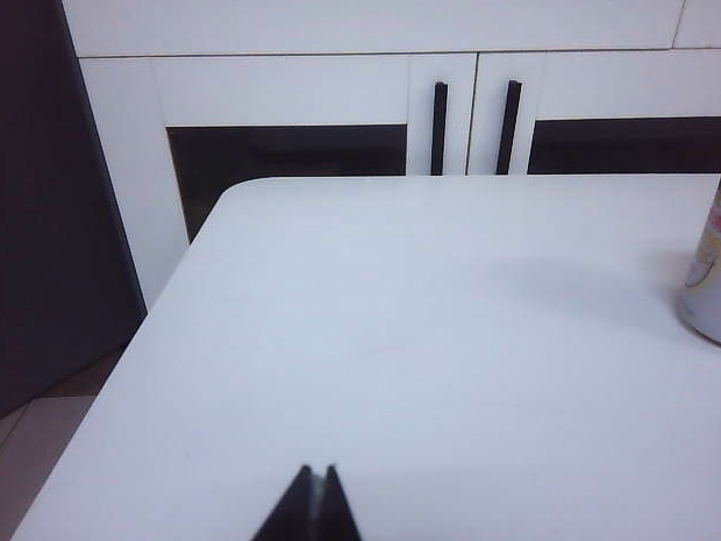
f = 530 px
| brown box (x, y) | No brown box in this image |
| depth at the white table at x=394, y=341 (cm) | 31.3 |
